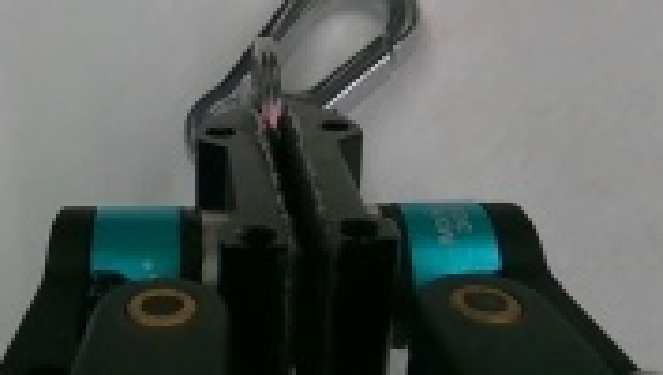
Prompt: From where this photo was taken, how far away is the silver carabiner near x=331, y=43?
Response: 0.144 m

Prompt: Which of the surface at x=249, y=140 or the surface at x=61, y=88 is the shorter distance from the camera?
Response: The surface at x=249, y=140

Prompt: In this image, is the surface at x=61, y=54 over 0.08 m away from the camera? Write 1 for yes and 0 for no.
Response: 1

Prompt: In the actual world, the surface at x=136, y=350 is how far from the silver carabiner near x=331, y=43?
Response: 0.090 m

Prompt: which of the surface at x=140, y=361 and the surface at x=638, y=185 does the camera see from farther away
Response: The surface at x=638, y=185

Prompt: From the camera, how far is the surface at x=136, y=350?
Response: 0.063 m

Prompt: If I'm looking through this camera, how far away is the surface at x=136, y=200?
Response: 0.136 m

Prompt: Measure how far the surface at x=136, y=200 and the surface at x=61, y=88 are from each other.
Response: 0.027 m

